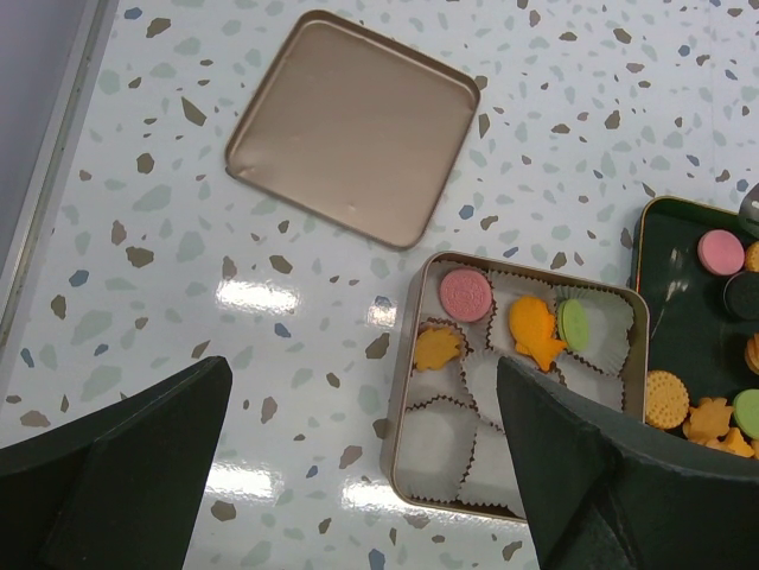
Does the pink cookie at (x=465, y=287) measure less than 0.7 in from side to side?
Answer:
nope
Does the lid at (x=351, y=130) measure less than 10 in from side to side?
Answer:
yep
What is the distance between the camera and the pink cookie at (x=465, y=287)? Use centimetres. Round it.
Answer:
around 37 cm
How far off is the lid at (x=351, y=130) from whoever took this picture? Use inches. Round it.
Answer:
around 16 in
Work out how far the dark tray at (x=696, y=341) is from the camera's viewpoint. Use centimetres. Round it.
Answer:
around 42 cm
